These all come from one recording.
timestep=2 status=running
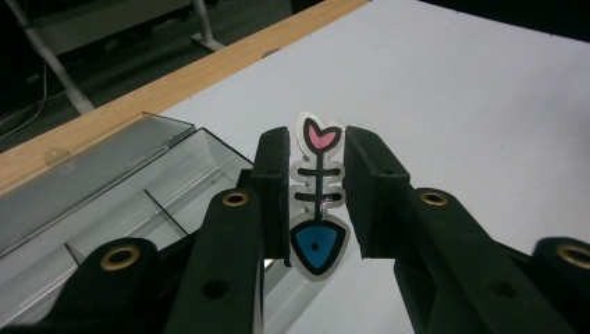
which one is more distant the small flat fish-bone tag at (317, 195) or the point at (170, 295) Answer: small flat fish-bone tag at (317, 195)
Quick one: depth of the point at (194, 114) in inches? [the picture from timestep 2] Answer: 12.8
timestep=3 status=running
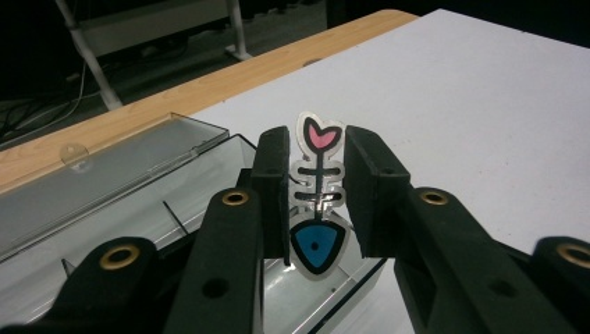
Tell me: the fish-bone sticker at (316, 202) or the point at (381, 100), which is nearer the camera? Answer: fish-bone sticker at (316, 202)
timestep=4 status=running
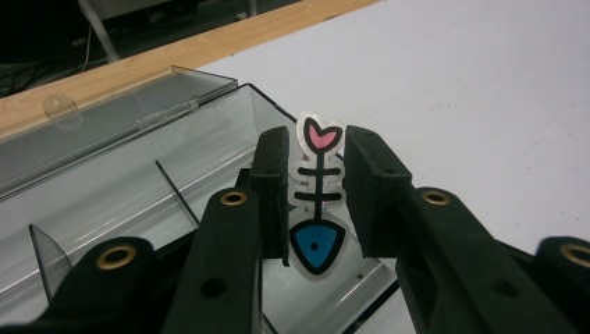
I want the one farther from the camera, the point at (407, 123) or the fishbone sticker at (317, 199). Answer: point at (407, 123)
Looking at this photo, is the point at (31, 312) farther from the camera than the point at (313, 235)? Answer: yes
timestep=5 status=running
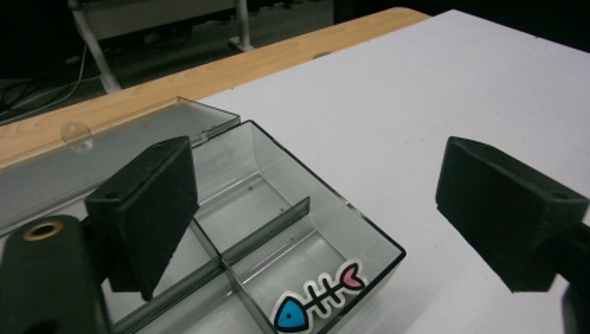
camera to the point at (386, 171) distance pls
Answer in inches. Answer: 9.0
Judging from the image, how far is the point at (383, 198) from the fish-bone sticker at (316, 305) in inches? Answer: 3.6
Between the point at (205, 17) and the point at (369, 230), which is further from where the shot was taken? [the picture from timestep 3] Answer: point at (205, 17)
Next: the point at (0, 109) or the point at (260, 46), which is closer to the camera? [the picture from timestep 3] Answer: point at (0, 109)
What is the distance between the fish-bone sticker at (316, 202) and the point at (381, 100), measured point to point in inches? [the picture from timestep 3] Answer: 9.3
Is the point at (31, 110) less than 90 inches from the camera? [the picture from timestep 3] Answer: yes
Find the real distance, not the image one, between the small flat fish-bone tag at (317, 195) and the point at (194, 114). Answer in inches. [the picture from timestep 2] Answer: 10.4
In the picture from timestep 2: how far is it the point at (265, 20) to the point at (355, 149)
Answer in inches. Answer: 89.5
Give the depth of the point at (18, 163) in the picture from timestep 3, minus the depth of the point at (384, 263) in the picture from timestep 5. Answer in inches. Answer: 5.1
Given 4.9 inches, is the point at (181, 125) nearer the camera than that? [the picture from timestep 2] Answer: no
